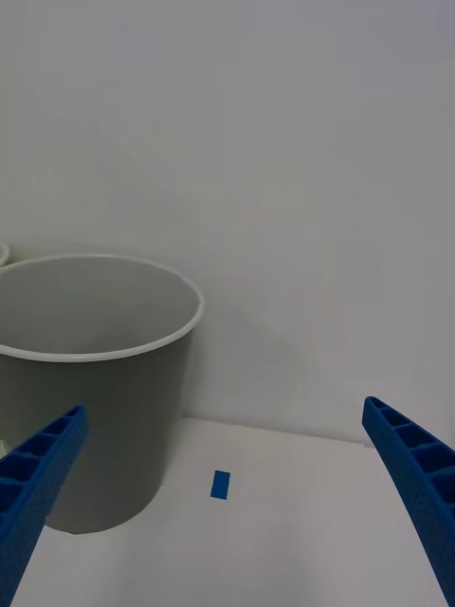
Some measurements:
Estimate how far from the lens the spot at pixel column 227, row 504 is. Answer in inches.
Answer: 16.5 in
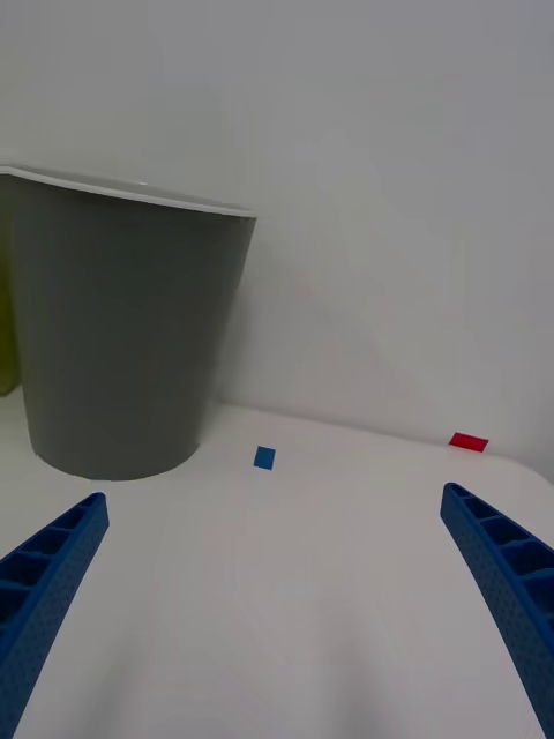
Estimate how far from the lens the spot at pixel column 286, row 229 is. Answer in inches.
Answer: 18.8 in
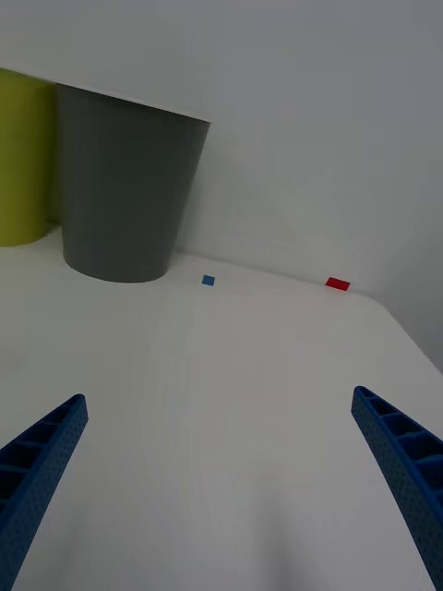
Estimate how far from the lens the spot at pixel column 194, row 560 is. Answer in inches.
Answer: 8.1 in
